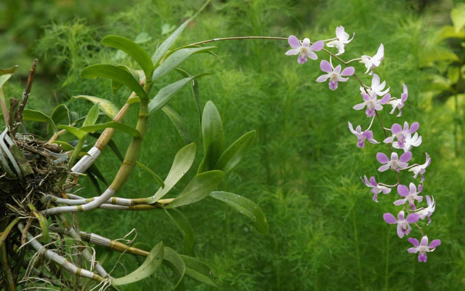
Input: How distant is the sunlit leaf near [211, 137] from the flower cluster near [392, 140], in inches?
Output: 8.1
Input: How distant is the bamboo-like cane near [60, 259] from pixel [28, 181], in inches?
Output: 3.5
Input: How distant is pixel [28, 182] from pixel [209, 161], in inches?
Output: 8.1
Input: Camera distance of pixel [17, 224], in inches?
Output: 33.2
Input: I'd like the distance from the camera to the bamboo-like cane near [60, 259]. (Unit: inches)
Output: 32.7
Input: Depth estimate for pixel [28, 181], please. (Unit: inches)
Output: 32.9
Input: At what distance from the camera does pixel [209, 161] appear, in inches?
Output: 36.0
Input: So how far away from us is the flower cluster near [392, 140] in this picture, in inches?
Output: 35.8
